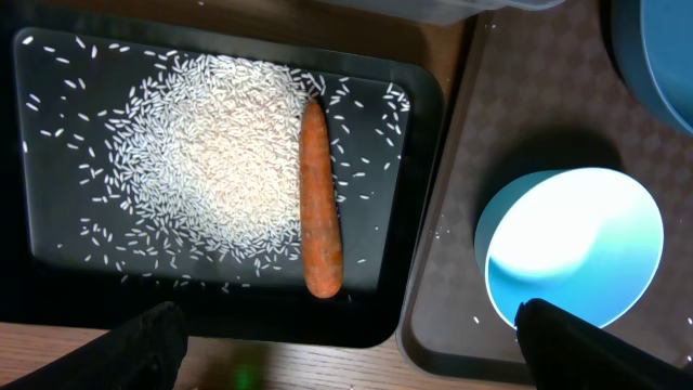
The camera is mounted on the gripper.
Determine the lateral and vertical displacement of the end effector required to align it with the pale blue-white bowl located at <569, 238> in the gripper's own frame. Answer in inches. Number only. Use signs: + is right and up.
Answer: [6.6, -3.0]
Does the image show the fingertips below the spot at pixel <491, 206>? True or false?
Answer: true
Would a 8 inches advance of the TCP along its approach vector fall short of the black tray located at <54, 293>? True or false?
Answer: false
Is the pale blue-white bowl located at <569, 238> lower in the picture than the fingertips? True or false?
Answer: false
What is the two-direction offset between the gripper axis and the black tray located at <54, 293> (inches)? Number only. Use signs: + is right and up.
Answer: [-8.2, -3.8]
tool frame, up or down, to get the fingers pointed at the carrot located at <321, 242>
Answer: down
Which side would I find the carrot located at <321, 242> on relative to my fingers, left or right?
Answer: left
